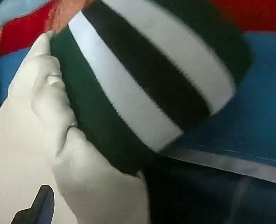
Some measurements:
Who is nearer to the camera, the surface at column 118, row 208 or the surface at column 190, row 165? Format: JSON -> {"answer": "surface at column 118, row 208"}
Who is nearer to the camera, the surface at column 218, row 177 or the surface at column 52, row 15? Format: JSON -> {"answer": "surface at column 218, row 177"}
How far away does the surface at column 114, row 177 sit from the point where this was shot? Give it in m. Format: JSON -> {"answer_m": 0.082}
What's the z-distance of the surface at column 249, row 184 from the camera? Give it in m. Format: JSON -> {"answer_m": 0.093}
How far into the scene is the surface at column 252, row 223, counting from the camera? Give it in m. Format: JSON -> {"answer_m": 0.089}
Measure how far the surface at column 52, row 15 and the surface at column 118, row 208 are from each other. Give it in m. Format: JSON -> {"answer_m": 0.146}
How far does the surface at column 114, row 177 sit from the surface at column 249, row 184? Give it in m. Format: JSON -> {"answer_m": 0.065}
